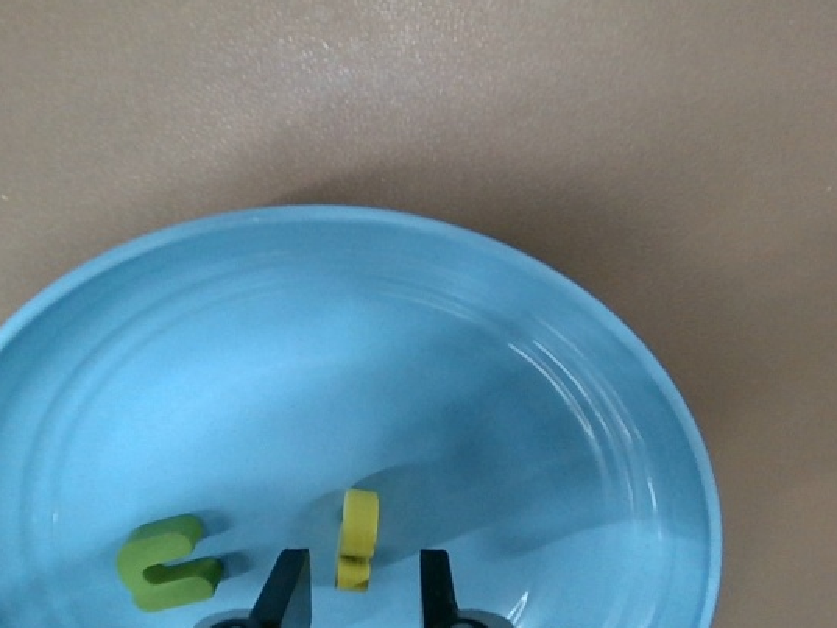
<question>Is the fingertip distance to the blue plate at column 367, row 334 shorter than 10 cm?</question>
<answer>yes</answer>
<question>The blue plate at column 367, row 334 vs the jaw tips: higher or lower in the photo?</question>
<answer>higher</answer>
